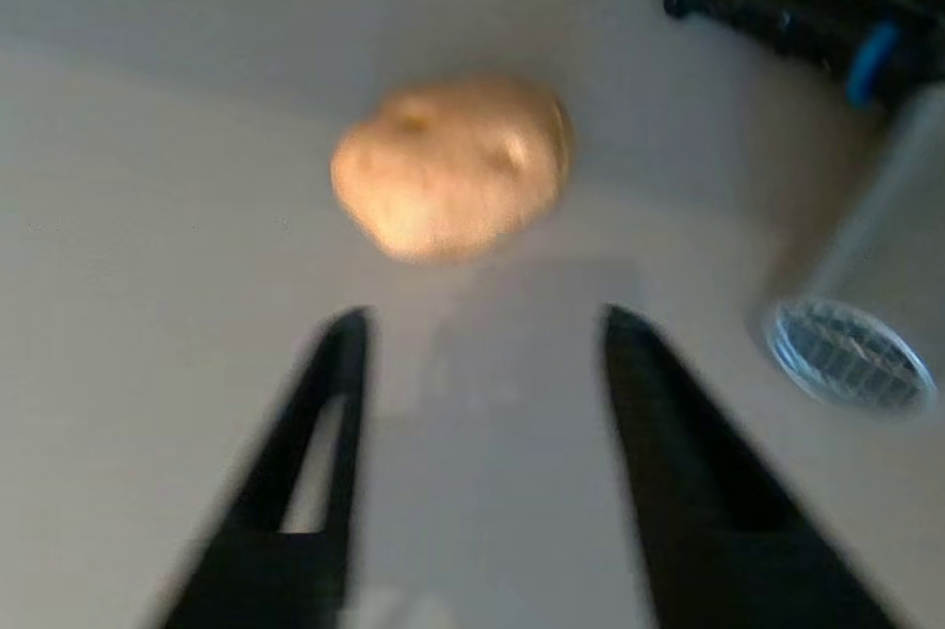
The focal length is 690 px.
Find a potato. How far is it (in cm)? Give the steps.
Position in the image: (453, 166)
Endpoints: (333, 190), (571, 150)
Size in pixels = sqrt((571 - 333)^2 + (190 - 150)^2) = 241 px
Actual size: about 8.9 cm
Distance = focal length * actual size / size in pixels = 690 * 8.9 / 241 = 25.5 cm
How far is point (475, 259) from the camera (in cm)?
26.3
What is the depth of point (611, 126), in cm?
28.3
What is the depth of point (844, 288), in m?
0.202
